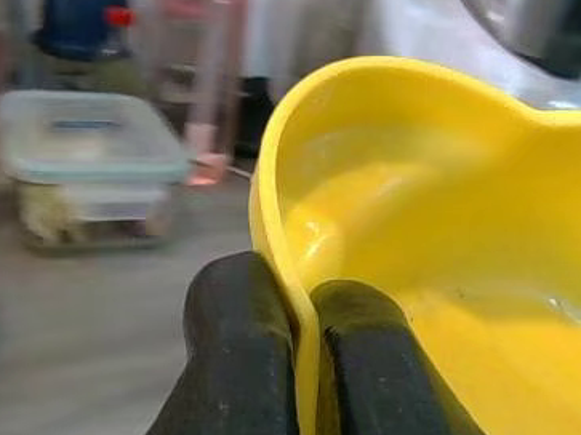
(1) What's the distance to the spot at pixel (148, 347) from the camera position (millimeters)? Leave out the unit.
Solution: 324
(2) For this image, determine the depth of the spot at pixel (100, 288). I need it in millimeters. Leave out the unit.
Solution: 364
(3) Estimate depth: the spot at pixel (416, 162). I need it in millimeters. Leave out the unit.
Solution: 134
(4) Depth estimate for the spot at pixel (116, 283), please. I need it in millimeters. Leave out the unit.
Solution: 372
